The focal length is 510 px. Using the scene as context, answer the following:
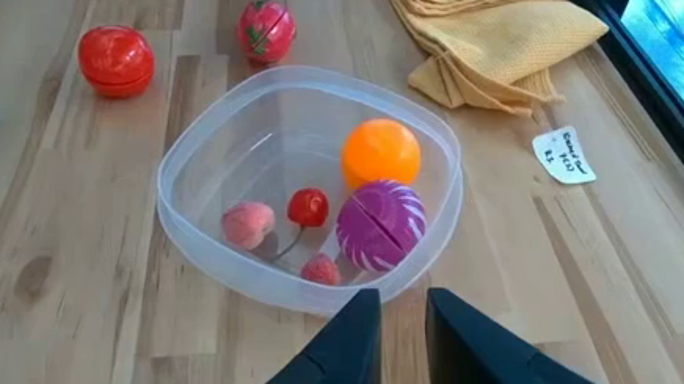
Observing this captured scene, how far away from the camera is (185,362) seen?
279 millimetres

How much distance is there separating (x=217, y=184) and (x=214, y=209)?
0.076 ft

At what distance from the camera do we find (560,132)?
42.3 cm

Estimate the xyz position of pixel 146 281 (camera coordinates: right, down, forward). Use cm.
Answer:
(-11.9, 5.5, 31.2)

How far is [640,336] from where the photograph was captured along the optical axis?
30.4 centimetres

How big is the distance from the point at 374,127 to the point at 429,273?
0.342 feet

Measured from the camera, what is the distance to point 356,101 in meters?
0.433

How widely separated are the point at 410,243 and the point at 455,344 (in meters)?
0.215

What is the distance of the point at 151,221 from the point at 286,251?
9.4cm

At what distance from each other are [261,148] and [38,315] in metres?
0.185

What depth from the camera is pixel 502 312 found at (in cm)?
31.1

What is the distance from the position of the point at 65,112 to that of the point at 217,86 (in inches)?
4.68

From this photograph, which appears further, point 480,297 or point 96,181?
point 96,181

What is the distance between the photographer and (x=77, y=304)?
0.982 ft

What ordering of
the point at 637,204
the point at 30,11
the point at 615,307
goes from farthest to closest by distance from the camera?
the point at 30,11
the point at 637,204
the point at 615,307

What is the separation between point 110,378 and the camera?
10.68 inches

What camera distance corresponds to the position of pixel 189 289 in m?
0.310

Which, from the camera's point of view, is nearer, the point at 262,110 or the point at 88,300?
the point at 88,300

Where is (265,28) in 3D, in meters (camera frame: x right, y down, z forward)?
(-0.062, -0.133, 0.428)

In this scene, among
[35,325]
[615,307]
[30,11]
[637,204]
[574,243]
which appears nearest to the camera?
[35,325]

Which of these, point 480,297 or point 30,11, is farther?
point 30,11

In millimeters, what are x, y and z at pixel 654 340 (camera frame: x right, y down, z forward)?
(195, 93, 302)

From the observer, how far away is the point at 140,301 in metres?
0.303
